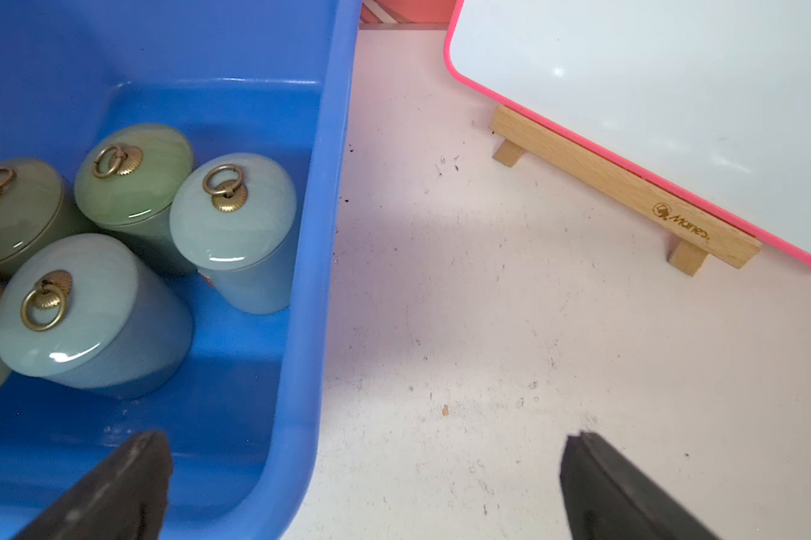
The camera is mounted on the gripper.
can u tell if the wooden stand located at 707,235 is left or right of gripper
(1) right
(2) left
(1) right

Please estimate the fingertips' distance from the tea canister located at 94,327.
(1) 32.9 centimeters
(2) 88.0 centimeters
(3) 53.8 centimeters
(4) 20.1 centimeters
(4) 20.1 centimeters

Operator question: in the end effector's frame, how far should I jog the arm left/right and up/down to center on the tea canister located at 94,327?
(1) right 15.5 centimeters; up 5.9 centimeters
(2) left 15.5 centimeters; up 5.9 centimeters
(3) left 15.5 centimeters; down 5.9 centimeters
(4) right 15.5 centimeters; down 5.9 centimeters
(3) left 15.5 centimeters; down 5.9 centimeters

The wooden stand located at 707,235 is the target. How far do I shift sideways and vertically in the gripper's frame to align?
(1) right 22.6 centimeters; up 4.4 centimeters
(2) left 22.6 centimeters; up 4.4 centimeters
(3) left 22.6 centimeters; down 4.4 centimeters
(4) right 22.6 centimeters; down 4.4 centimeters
(4) right 22.6 centimeters; down 4.4 centimeters

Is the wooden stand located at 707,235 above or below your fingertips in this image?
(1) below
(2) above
(2) above

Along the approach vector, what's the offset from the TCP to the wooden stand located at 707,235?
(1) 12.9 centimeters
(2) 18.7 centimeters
(2) 18.7 centimeters

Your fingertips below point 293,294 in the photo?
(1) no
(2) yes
(2) yes

